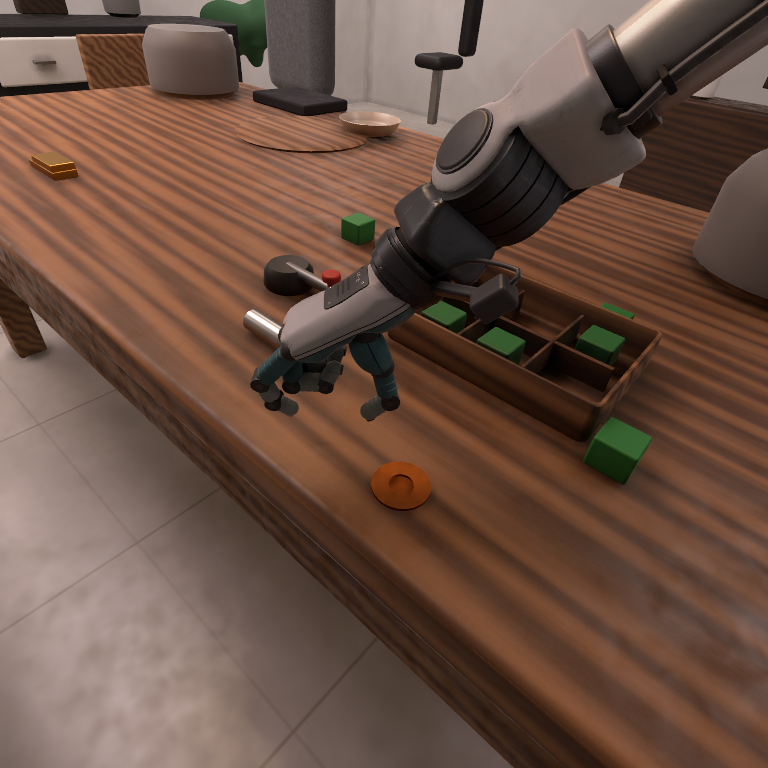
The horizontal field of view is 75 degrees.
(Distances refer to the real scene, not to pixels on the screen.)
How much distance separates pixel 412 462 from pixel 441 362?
161mm

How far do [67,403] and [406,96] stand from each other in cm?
517.8

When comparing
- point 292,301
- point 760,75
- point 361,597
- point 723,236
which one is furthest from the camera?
point 760,75

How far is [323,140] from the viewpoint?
134.3cm

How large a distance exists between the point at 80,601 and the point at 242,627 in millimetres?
379

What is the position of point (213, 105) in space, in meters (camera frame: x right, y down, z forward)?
(-0.563, -0.920, 1.640)

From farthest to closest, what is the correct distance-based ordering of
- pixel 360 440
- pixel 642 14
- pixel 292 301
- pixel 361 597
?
pixel 292 301, pixel 361 597, pixel 360 440, pixel 642 14

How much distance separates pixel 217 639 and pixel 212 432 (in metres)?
0.784

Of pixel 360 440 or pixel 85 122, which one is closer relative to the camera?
pixel 360 440

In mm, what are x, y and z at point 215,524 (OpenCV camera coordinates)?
(-445, 371, 1312)

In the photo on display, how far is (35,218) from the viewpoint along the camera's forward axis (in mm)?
866

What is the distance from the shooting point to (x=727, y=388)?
2.037 feet

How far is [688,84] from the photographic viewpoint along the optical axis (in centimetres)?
25.6

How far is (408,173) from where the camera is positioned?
1.215 meters

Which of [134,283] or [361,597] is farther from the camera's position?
[134,283]

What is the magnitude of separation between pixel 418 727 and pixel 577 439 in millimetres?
791

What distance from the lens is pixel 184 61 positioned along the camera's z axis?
1.593 m

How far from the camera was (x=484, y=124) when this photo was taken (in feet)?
0.980

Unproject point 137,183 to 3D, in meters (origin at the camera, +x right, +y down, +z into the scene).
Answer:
(-0.513, -0.417, 1.033)

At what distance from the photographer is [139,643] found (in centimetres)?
107.2

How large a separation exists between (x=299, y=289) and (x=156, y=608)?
0.866 meters

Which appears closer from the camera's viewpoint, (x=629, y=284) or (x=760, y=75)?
(x=629, y=284)

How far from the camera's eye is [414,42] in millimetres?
5127
